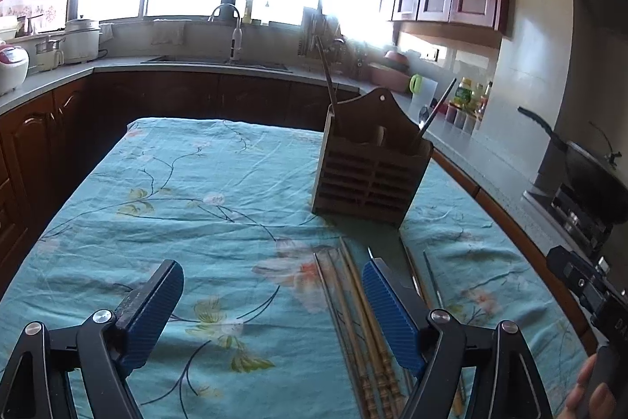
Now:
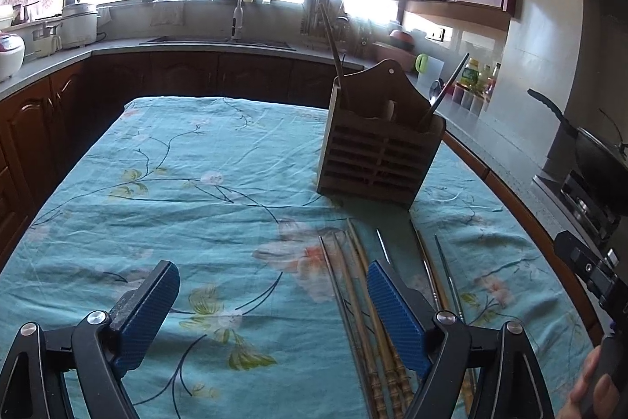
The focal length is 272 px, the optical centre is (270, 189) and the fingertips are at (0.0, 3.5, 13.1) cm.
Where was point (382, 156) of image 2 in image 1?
[373, 178]
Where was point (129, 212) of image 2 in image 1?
[136, 228]
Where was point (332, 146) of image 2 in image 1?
[326, 169]
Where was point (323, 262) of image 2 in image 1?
[317, 276]
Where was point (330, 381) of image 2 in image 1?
[323, 383]
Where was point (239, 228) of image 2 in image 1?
[239, 246]
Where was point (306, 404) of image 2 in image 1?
[302, 403]
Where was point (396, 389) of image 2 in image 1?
[385, 390]
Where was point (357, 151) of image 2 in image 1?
[349, 174]
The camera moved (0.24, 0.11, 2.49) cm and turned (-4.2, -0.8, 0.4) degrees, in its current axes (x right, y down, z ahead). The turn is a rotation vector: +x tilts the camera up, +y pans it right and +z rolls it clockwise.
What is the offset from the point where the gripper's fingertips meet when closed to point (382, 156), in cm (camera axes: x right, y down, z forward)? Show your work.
In image 1: (373, 178)
Lens distortion: small
Without the rotation = (373, 178) rotated by (4.2, 0.8, -0.4) degrees = (378, 157)
Shift in x = 378 − 382 = -4 px, too small to triangulate
Depth by eye ≈ 31.2 cm
Right of the camera ≈ 13.8 cm
Down from the camera ≈ -4.1 cm
From the fingertips = (right, down, depth) − fingertips = (13.8, -4.1, 31.2) − (0.0, 3.5, 13.1) = (13.8, -7.6, 18.1) cm
If I closed now, would that point be between the fingertips? no
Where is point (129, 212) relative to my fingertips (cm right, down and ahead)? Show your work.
In image 1: (136, 228)
Lens distortion: too large to triangulate
Depth by eye ≈ 27.3 cm
Right of the camera ≈ -15.7 cm
Down from the camera ≈ 2.5 cm
From the fingertips = (right, down, depth) − fingertips = (-15.7, 2.5, 27.3) − (0.0, 3.5, 13.1) = (-15.7, -1.0, 14.2) cm
If I closed now, would that point be between the fingertips? no
